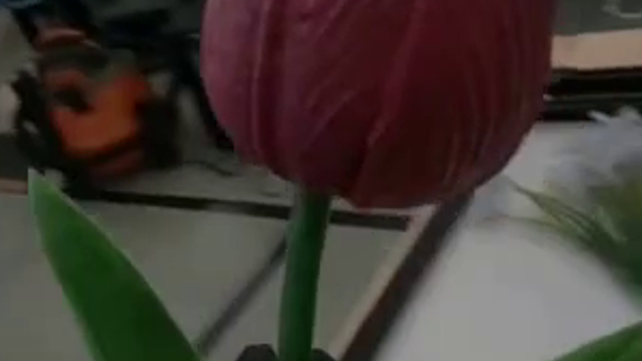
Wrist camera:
The camera depth at point (x=185, y=145) is 310.9 cm.
The picture puts point (x=535, y=297) at a depth of 55.8 cm.
The camera is separated from point (x=488, y=114) by 8.5 cm.
